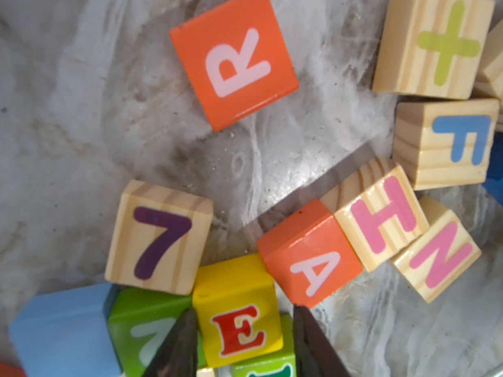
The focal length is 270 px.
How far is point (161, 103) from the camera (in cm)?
9.3
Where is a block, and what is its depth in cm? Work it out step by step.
Location: (310, 255)
Edge pixels: (284, 220), (335, 292)
Span in the image = sqrt((335 - 284)^2 + (292 - 220)^2) = 88 px
Actual span: about 3.2 cm
Distance = focal length * actual span / span in the image = 270 * 3.2 / 88 = 9.8 cm
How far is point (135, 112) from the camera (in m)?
0.092
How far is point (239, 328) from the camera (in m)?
0.097
